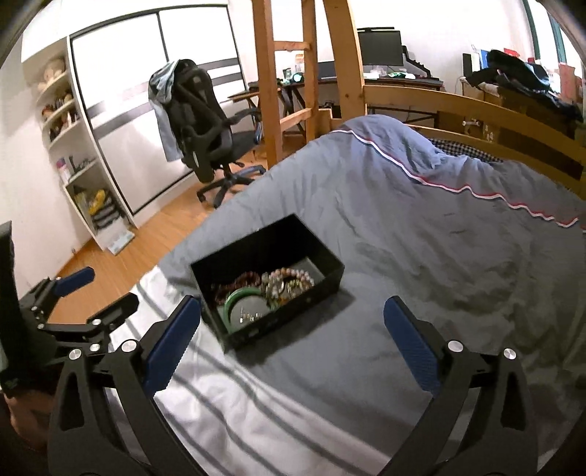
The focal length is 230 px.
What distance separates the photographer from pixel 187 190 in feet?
6.54

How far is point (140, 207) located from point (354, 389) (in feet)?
6.92

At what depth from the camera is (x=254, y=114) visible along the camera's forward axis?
138.3cm

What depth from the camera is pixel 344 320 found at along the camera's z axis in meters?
0.28

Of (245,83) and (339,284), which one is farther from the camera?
(245,83)

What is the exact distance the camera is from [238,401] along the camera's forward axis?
0.678 feet

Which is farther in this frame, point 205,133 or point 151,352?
point 205,133

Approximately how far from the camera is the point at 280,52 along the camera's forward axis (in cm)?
171.8

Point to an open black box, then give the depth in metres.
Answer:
[332, 264], 0.303 metres

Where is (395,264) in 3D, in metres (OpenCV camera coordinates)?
(0.153, 0.040, 0.314)

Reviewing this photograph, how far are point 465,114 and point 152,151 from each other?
7.127ft

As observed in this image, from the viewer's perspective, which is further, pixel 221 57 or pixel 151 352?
pixel 221 57

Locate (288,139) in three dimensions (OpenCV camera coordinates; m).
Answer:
(-0.052, -1.027, 2.235)

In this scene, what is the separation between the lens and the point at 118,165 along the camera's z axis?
1392mm

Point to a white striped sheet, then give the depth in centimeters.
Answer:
[275,403], 20.3 centimeters

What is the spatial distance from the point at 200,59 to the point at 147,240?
1846 mm

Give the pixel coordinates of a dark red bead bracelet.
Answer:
(238, 282)

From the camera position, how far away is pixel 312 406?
19.6cm

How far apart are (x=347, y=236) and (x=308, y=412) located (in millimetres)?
269

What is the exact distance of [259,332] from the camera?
26.2 cm
